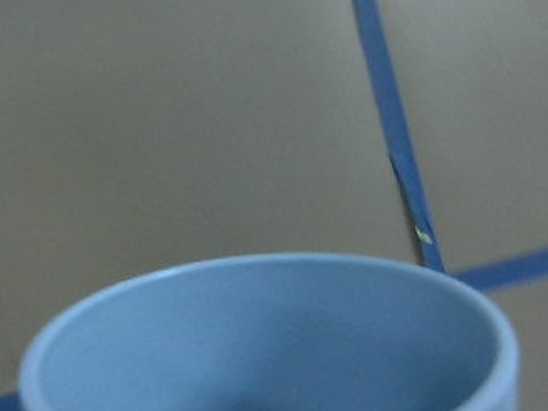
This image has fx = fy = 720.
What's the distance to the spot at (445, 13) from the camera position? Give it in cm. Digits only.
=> 28
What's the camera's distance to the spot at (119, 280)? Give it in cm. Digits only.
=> 24
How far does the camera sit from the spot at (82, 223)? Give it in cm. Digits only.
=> 24
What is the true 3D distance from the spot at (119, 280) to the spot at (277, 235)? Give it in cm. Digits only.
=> 6
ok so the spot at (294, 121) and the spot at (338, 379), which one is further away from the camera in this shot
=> spot at (294, 121)
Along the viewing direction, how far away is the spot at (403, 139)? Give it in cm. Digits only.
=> 28
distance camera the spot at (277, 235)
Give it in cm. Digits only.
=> 26
